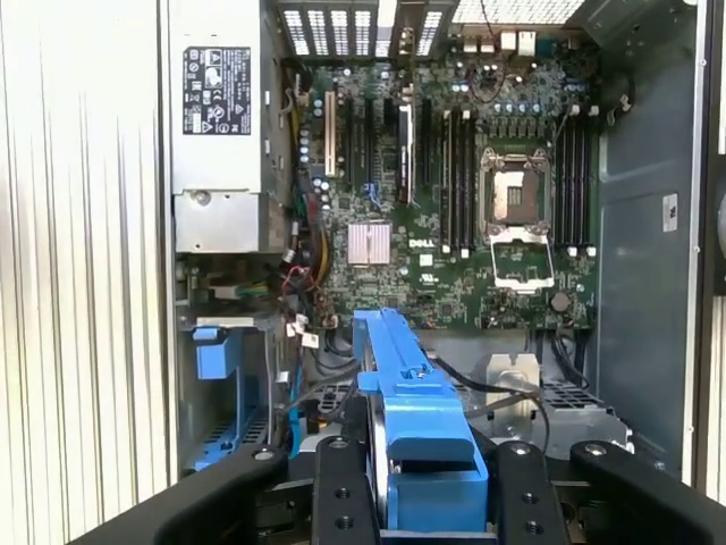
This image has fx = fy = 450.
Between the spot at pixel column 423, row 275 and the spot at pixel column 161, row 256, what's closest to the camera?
The spot at pixel column 161, row 256.
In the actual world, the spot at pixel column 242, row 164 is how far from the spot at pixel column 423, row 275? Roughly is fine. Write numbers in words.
Twenty-three centimetres.
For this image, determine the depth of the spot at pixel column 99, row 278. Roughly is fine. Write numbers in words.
Fifty-one centimetres.
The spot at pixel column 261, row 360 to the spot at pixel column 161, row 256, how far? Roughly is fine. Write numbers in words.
Thirteen centimetres.
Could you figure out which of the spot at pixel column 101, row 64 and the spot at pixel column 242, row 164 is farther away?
The spot at pixel column 101, row 64.
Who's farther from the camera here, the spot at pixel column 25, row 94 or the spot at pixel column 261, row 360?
The spot at pixel column 25, row 94.
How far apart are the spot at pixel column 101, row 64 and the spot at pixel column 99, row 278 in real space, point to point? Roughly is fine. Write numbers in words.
Twenty-four centimetres.
